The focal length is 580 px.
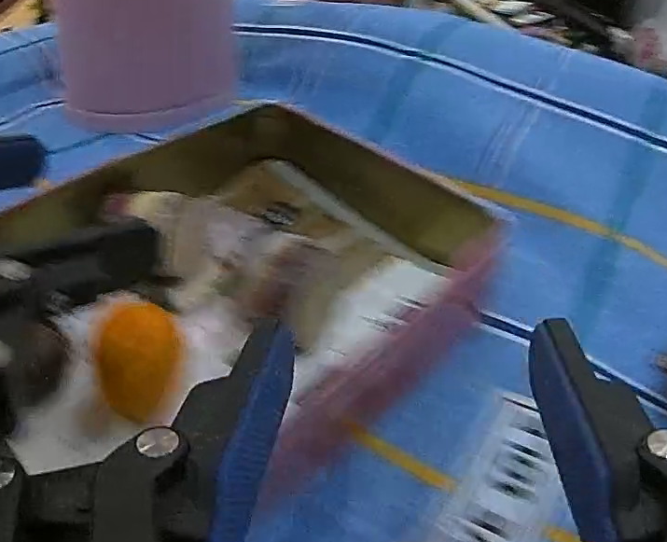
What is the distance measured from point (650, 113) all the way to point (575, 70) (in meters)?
0.057

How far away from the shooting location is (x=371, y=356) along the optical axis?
16.6 cm

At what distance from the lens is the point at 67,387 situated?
201 millimetres

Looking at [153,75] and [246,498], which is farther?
[153,75]

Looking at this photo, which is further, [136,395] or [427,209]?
[427,209]

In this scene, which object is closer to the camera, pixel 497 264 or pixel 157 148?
pixel 497 264

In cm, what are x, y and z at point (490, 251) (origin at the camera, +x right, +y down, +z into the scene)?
(5.6, -0.6, 20.0)

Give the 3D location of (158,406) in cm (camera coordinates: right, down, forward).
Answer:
(-6.2, 4.8, 19.1)

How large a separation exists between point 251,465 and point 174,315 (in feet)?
0.505

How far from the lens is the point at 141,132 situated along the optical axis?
1.164 ft

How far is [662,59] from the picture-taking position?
1301 mm

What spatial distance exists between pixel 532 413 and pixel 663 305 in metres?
0.093

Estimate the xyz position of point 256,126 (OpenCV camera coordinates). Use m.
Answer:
(-0.041, -0.073, 0.287)

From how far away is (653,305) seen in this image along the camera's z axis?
0.234 m

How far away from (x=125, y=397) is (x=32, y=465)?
0.045 m

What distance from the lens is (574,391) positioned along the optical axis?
0.083m

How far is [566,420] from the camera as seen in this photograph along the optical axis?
82 mm

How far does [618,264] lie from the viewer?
25.2cm

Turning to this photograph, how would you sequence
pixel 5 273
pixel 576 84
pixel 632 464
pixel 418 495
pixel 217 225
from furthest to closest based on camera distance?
1. pixel 576 84
2. pixel 217 225
3. pixel 418 495
4. pixel 5 273
5. pixel 632 464

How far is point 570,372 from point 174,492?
0.210ft

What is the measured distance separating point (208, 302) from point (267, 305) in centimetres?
4.7

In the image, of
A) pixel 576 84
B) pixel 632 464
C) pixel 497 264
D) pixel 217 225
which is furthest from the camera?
pixel 576 84

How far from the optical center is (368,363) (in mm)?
167
